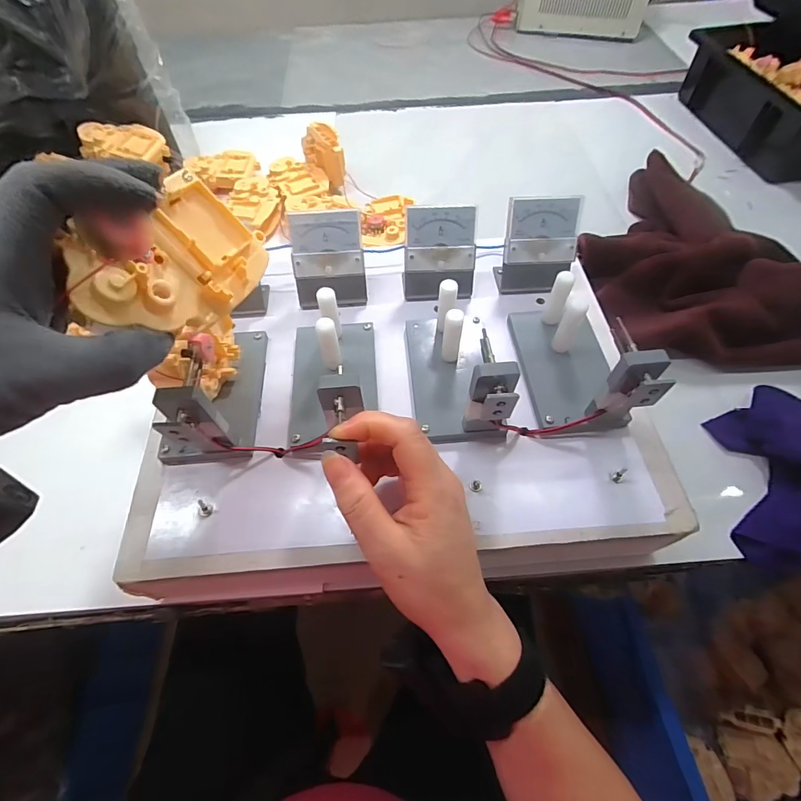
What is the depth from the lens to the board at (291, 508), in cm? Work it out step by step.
Edges: (114, 562), (694, 511)
Physical span across the view ≈ 44.1 cm
Apparent span = √((694 − 114)² + (562 − 511)²) = 582 px
Focal length ≈ 420 px
Depth = focal length × physical span / apparent span = 420 × 44.1 / 582 = 31.8 cm
